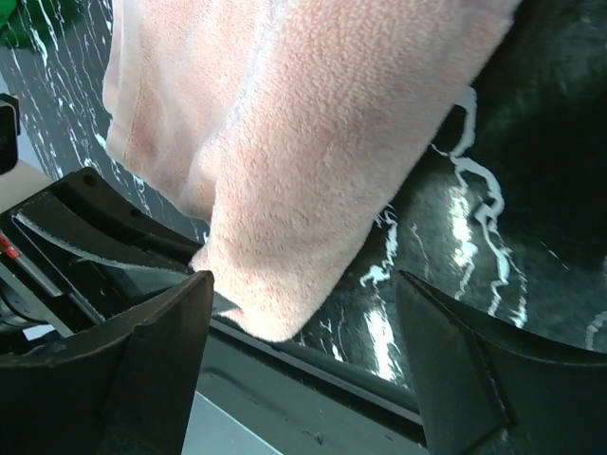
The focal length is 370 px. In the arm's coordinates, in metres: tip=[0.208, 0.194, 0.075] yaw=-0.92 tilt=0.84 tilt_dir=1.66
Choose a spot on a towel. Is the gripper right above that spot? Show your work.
Towel: pixel (279, 118)
Where the gripper would land: (390, 227)
Gap right in the image ~ -0.023 m
Gap up in the image ~ 0.059 m
Image right, in the arm's axes = (cos(yaw), sin(yaw)) = (cos(-0.92), sin(-0.92)) = (0.606, -0.796)
Image up, in the arm's axes = (-sin(yaw), cos(yaw)) = (0.796, 0.606)
Move = gap right * image right + gap up * image up = -0.023 * (0.606, -0.796) + 0.059 * (0.796, 0.606) = (0.033, 0.054) m
New position = tip + move = (0.208, 0.194) + (0.033, 0.054) = (0.241, 0.248) m
Length of the move = sqrt(0.033**2 + 0.054**2) = 0.063 m
Lined up (within 0.02 m)? 0.063 >= 0.02, so no
